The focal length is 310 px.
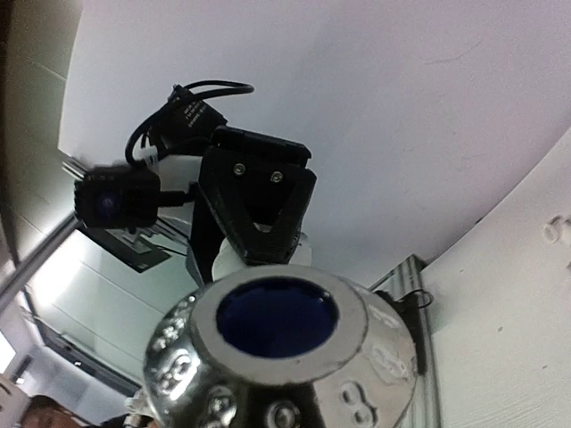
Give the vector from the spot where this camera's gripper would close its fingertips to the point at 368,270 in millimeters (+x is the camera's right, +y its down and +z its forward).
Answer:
(221, 88, 641)

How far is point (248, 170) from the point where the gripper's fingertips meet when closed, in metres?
0.105

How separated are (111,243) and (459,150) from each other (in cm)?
78.9

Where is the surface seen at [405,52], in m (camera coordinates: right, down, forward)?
(0.214, -0.275, 0.442)

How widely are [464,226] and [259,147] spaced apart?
1.963 ft

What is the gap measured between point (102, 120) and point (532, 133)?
94.5cm

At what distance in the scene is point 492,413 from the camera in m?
0.303

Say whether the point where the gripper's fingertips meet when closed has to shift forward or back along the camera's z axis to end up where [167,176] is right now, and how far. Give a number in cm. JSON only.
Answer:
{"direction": "forward", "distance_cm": 8.8}

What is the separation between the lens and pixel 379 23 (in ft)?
1.393

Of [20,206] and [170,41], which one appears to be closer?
[170,41]

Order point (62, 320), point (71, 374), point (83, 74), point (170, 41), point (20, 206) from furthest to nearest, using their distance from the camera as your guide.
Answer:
point (71, 374)
point (62, 320)
point (20, 206)
point (83, 74)
point (170, 41)

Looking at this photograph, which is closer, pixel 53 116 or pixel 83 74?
pixel 83 74

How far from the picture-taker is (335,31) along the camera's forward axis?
0.450 m

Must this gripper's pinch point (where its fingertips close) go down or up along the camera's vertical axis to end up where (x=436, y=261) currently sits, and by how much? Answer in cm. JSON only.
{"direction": "down", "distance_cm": 5.5}

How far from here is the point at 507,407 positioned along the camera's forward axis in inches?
11.26

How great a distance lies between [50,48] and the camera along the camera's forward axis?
895mm

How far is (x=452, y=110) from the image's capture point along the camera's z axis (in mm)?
474

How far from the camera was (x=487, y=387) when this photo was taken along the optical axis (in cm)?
33.9

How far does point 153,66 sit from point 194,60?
9.8 cm

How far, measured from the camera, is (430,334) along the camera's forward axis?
0.523m

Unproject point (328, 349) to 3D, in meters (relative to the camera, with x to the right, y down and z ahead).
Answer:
(0.012, 0.034, 0.071)

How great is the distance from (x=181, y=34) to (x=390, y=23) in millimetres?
377

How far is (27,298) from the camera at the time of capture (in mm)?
2488

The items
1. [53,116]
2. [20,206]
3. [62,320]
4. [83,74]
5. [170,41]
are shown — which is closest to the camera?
[170,41]

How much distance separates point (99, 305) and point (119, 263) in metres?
0.728

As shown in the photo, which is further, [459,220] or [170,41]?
[459,220]

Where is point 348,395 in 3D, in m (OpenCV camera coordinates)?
(0.016, 0.042, 0.061)
